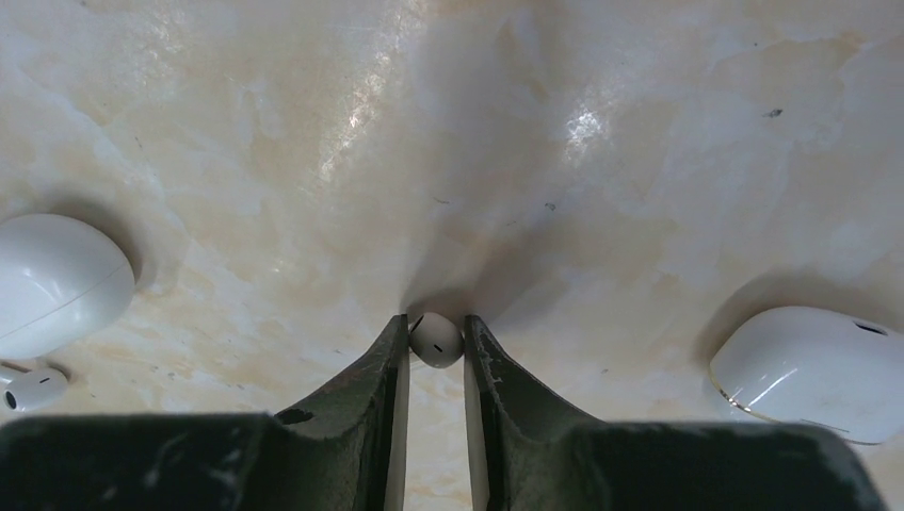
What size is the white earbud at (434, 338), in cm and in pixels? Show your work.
True span ≈ 1.7 cm
Edge pixels: (416, 320), (456, 360)
Span in pixels = √((456 - 416)² + (360 - 320)²) = 57 px
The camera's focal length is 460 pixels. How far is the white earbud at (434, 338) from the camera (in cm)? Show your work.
Depth = focal length · true span / span in pixels = 460 · 1.7 / 57 = 13.7 cm
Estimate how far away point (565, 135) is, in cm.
11.2
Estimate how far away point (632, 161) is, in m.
0.114
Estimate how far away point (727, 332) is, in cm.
14.2
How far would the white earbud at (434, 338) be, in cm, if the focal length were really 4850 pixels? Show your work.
Depth = focal length · true span / span in pixels = 4850 · 1.7 / 57 = 144.6 cm
